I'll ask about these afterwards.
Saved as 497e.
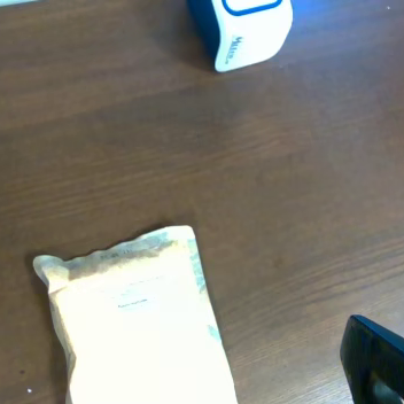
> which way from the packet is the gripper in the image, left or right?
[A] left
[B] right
[B]
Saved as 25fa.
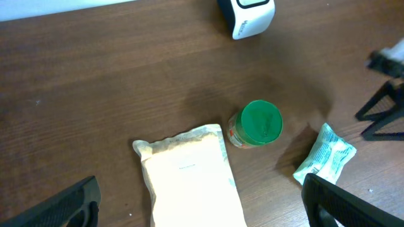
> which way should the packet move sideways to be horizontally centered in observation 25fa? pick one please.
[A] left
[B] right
[A]
